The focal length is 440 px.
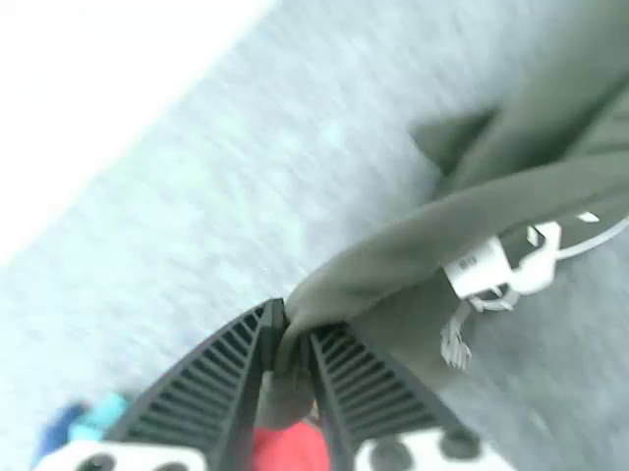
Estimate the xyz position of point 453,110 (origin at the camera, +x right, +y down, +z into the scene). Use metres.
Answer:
(0.107, -0.096, 0.336)

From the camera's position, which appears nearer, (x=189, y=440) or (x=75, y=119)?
(x=189, y=440)

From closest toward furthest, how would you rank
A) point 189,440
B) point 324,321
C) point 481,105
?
point 189,440 < point 324,321 < point 481,105

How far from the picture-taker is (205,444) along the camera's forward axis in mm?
79

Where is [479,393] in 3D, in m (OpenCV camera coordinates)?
(0.105, 0.099, 0.281)

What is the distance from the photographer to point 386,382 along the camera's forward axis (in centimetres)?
9.4

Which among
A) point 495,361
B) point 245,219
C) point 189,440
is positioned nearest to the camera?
point 189,440

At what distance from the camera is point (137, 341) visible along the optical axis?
1.251 feet

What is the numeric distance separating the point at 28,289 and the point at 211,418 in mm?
446

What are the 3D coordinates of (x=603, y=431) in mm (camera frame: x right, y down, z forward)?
(167, 111, 253)

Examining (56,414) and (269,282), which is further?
(56,414)

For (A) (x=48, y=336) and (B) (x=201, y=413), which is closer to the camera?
(B) (x=201, y=413)

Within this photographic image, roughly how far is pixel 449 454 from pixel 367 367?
0.095ft

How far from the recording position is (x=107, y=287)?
1.341ft

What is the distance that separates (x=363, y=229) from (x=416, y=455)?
0.27 m

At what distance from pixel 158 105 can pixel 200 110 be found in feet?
0.17

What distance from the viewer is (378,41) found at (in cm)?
37.5

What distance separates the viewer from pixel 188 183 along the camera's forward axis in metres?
0.41

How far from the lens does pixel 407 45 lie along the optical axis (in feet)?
1.19

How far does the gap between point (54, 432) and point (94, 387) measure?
0.05 meters

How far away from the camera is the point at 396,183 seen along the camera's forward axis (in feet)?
1.11

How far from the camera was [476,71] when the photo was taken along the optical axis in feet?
1.11

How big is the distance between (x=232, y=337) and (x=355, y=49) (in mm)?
332
